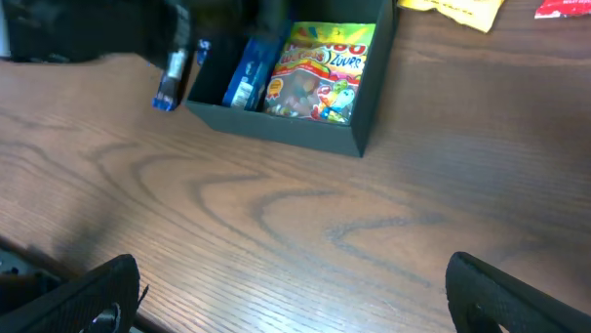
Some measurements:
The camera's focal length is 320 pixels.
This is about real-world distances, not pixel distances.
Distance (the spot at [520, 145], the spot at [310, 90]): 9.0 in
depth of the spot at [413, 212]: 12.6 in
est. distance the spot at [27, 273] to the spot at [26, 78]: 17.2 in
depth at the spot at [492, 240]: 11.5 in
direct distance the spot at [571, 172]–the spot at [492, 240]: 3.7 in
camera proximity the spot at [26, 78] vs the spot at [310, 90]: the spot at [310, 90]
the spot at [27, 273] camera distance: 15.9 in
